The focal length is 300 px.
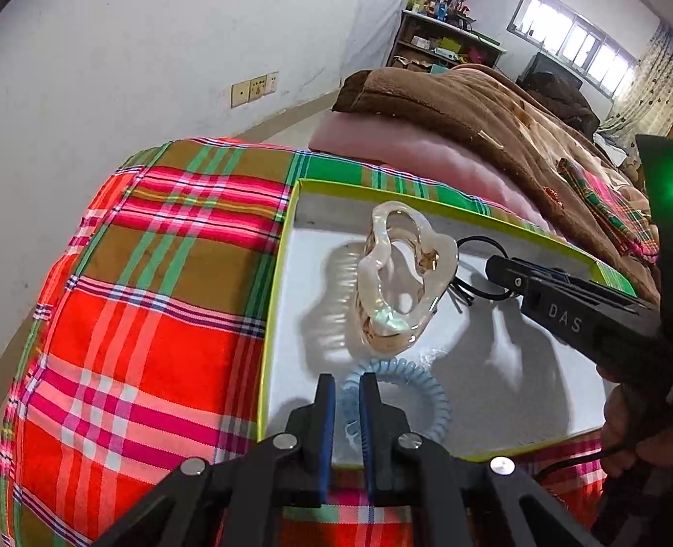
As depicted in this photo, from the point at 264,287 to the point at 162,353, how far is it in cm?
6.5

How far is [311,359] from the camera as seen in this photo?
14.1cm

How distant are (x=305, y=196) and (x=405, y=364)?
114mm

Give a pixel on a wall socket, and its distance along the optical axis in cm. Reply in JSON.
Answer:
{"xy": [254, 89], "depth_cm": 92.8}

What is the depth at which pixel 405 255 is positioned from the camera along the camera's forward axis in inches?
7.67

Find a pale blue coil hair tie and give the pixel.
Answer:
(401, 381)

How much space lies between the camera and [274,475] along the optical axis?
0.196ft

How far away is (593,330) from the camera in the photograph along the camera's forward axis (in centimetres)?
8.1

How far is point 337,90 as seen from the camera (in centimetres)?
147.2

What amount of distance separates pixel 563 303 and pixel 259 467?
122mm

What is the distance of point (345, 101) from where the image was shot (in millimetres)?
375

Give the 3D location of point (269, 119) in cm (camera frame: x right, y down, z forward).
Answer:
(-27.8, -64.7, 112.1)

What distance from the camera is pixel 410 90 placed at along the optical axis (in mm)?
358

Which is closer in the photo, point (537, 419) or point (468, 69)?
point (537, 419)

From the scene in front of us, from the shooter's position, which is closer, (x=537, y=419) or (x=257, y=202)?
(x=537, y=419)

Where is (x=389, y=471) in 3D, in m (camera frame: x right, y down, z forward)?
(0.013, 0.051, 0.065)

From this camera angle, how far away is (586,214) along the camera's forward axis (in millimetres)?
430

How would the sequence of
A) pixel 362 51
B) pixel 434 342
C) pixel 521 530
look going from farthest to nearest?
pixel 362 51 → pixel 434 342 → pixel 521 530

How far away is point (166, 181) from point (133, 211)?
3.6cm
